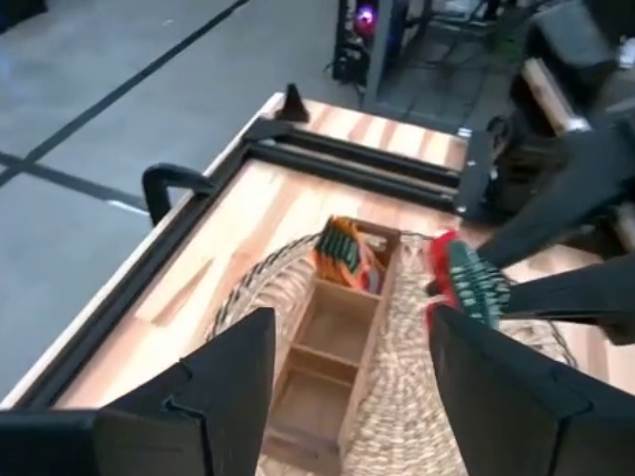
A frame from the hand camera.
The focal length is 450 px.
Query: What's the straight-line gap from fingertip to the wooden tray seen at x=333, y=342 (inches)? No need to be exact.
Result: The gap between the jaw tips and the wooden tray seen at x=333, y=342 is about 14 in.
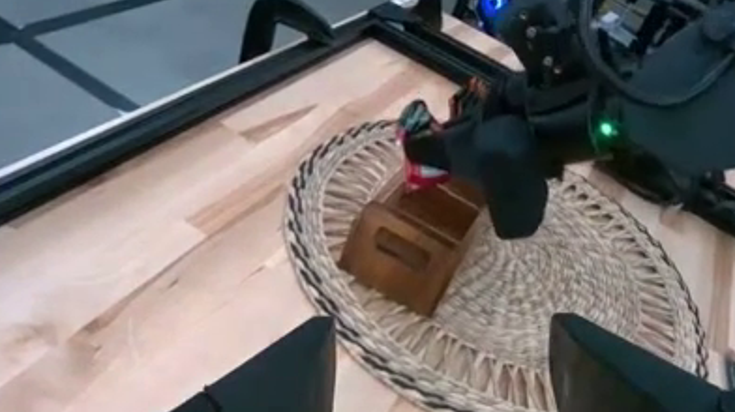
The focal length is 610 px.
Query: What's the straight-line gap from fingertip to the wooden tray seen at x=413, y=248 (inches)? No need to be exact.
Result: The gap between the jaw tips and the wooden tray seen at x=413, y=248 is about 13 in.
